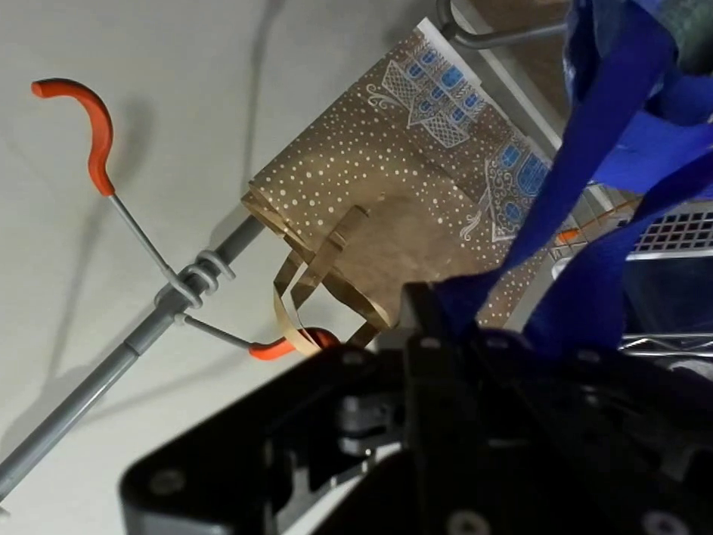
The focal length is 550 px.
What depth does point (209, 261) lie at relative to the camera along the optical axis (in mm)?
734

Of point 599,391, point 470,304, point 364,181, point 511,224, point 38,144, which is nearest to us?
point 599,391

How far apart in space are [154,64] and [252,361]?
0.524 metres

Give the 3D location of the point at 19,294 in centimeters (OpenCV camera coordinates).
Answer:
(-46.1, 3.7, 74.1)

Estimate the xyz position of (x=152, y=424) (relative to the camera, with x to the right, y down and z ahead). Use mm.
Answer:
(-297, 228, 794)

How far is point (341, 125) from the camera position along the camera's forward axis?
57.1 cm

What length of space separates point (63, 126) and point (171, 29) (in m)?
0.270

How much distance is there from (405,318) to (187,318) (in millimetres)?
560

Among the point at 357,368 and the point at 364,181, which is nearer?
the point at 357,368

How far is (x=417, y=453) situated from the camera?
0.085m

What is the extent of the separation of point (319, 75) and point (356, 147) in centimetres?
59.9

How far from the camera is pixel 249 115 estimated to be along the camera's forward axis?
1001 millimetres

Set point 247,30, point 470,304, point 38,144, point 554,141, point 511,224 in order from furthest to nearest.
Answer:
point 554,141, point 247,30, point 38,144, point 511,224, point 470,304

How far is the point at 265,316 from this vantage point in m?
0.927

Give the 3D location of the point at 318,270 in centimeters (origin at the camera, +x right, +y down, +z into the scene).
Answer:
(-3.6, 0.3, 52.8)

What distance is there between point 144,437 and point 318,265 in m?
0.444

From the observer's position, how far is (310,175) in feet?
1.772

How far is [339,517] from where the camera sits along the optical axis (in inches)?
3.20

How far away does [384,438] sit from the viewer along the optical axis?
127 mm

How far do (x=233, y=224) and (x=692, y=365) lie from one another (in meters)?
0.697

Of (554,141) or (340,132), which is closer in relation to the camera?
(340,132)

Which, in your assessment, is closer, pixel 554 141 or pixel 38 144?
pixel 38 144

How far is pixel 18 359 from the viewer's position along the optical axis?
0.724 meters
